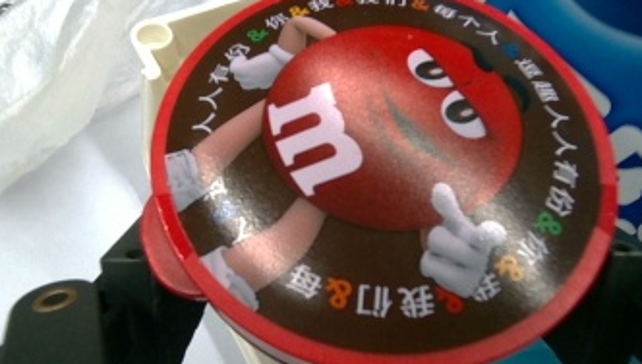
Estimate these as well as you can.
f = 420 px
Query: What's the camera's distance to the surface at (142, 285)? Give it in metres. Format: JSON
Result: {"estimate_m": 0.065}
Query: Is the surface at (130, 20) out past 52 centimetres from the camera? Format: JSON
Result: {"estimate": false}
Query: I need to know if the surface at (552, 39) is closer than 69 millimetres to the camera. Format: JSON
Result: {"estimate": false}
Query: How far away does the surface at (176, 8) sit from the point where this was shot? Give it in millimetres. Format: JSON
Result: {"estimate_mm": 305}
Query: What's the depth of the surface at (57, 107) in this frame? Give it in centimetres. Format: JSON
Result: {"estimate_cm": 20.7}
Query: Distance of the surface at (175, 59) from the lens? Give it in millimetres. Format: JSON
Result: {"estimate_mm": 210}
